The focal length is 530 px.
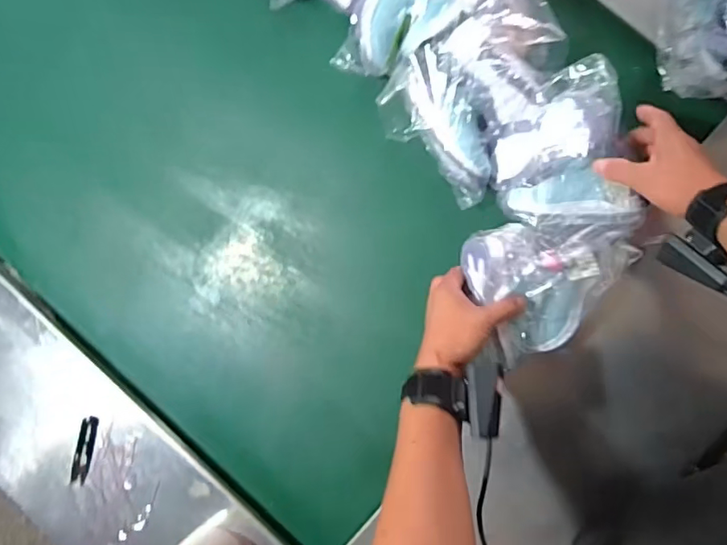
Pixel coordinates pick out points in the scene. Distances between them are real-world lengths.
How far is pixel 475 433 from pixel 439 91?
377mm

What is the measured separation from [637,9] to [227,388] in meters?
0.78

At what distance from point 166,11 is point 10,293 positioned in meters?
0.48

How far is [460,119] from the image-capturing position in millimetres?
594

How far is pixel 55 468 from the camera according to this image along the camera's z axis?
0.83 metres

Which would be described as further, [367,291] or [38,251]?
[38,251]

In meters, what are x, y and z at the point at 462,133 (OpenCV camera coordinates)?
(0.116, -0.159, 0.597)

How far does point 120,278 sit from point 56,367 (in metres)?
0.15

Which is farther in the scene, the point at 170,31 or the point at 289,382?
the point at 170,31

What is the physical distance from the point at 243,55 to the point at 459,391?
1.899 ft

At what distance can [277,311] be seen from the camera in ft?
2.50

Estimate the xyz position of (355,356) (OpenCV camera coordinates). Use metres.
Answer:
(-0.007, 0.121, 0.771)

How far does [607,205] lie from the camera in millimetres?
553

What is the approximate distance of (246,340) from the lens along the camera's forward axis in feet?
2.52

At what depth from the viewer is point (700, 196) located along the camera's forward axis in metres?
0.42

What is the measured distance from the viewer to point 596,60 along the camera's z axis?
0.54 m

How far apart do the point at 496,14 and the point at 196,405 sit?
63.9 centimetres

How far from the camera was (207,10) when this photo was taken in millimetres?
810

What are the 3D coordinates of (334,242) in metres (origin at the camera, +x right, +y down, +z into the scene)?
(-0.037, -0.042, 0.759)

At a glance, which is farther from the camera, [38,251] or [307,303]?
[38,251]

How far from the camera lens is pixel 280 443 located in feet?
2.49
